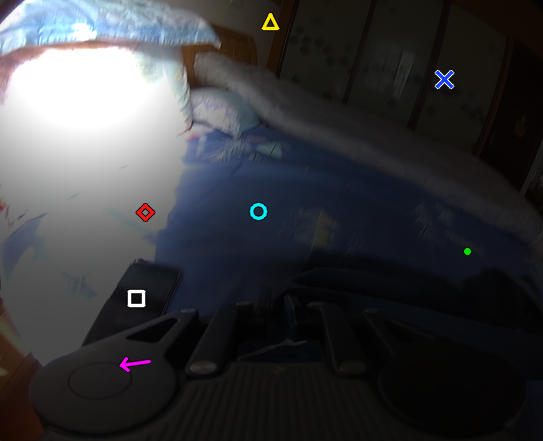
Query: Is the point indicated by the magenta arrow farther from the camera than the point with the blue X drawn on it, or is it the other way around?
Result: the point with the blue X drawn on it
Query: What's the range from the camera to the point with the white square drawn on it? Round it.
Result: 25 centimeters
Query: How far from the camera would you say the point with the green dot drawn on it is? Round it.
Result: 53 centimeters
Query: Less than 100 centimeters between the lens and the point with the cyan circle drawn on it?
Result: yes
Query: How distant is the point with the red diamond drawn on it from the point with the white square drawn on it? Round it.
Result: 18 centimeters
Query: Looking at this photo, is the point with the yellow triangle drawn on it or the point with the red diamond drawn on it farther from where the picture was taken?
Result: the point with the yellow triangle drawn on it
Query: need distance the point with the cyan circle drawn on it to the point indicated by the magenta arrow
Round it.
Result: 41 centimeters
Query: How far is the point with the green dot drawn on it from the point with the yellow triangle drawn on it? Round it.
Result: 210 centimeters
